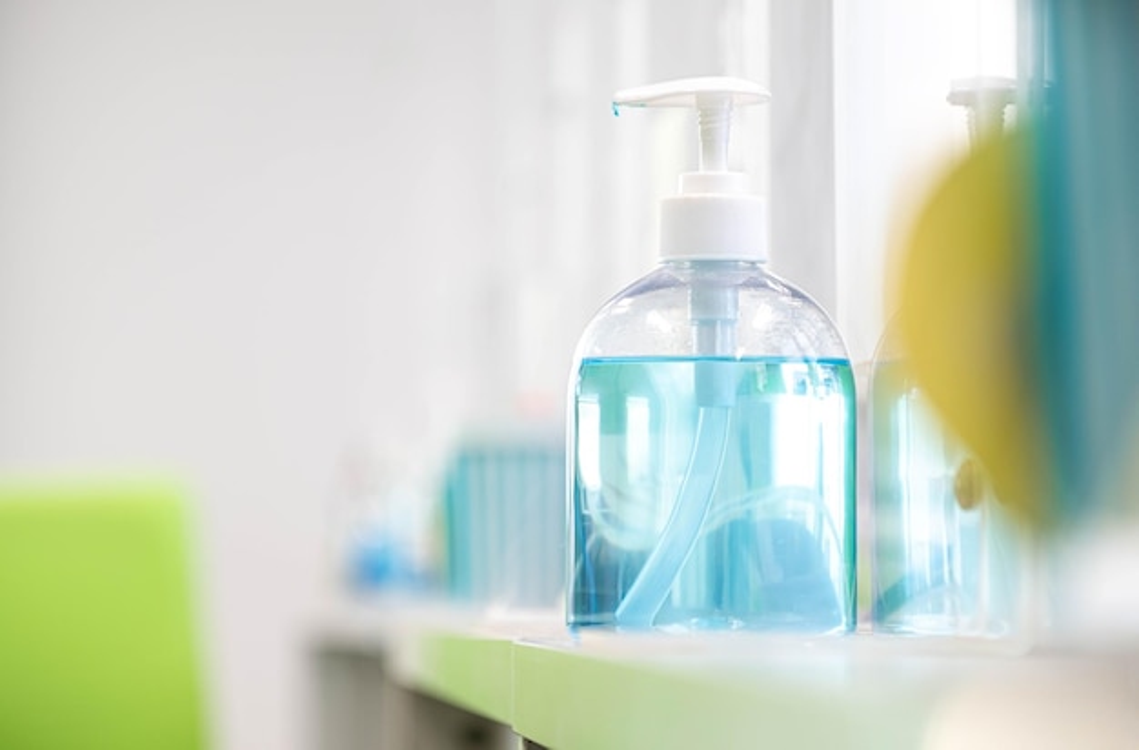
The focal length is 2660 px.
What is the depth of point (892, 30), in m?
0.848
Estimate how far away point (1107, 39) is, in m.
0.676
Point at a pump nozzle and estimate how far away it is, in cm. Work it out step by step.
Location: (710, 186)
Edge pixels: (694, 79), (721, 257)
Size in pixels = √((721 - 694)² + (257 - 79)²) = 180 px
Physical size ≈ 5.8 cm
Distance from the camera = focal length × physical size / size in pixels = 2660 × 5.8 / 180 = 85.7 cm
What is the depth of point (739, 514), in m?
0.808
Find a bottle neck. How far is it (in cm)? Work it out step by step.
Location: (714, 264)
Edge pixels: (657, 263), (766, 264)
Size in pixels = √((766 - 657)² + (264 - 263)²) = 109 px
Physical size ≈ 3.5 cm
Distance from the camera = focal length × physical size / size in pixels = 2660 × 3.5 / 109 = 85.4 cm
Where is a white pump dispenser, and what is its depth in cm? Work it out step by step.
Location: (708, 423)
Edge pixels: (703, 79), (714, 625)
Size in pixels = √((714 - 703)² + (625 - 79)²) = 546 px
Physical size ≈ 16.9 cm
Distance from the camera = focal length × physical size / size in pixels = 2660 × 16.9 / 546 = 82.3 cm
